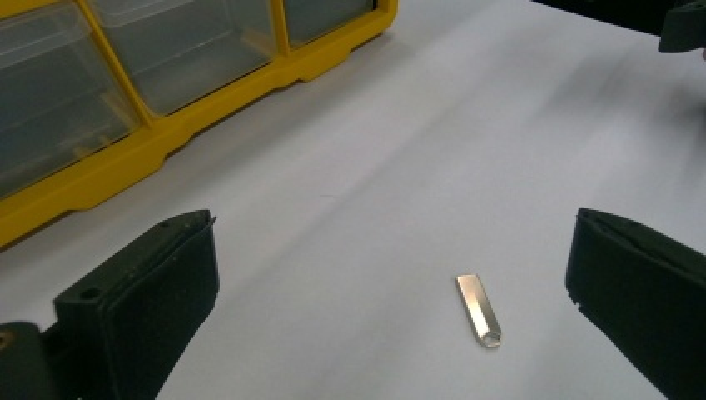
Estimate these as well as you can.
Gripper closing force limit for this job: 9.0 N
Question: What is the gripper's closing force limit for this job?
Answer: 9.0 N

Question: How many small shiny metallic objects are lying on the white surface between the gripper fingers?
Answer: There is one.

Question: Camera distance of the spot at (478, 309), in centimetres? Leave out the unit.
Answer: 18.5

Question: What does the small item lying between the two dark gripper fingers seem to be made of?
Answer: Shiny metal

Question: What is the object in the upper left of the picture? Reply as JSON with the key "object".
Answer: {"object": "yellow-framed storage organizer with clear compartments"}

Question: whats closer to the camera pixel (566, 62) or pixel (373, 259)
Answer: pixel (373, 259)

